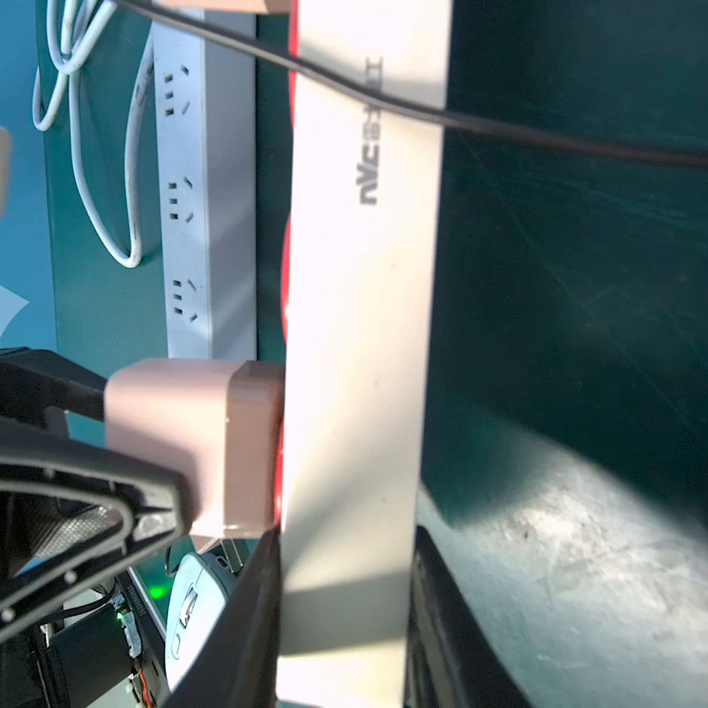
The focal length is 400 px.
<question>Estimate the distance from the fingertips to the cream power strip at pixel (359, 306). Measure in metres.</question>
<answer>From the end effector fingertips to the cream power strip at pixel (359, 306) it is 0.061 metres.</answer>
